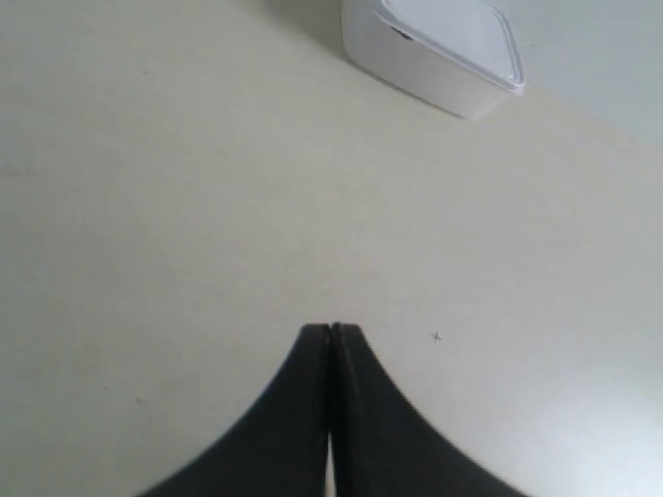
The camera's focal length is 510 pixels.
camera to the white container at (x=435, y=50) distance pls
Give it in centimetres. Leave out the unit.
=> 45.3
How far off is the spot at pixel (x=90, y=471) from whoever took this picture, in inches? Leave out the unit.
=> 9.0
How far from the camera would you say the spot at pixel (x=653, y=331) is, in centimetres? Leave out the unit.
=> 52.7
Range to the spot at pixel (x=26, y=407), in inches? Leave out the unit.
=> 9.0
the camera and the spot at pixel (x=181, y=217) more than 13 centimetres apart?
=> yes
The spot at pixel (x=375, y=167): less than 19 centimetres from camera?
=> no
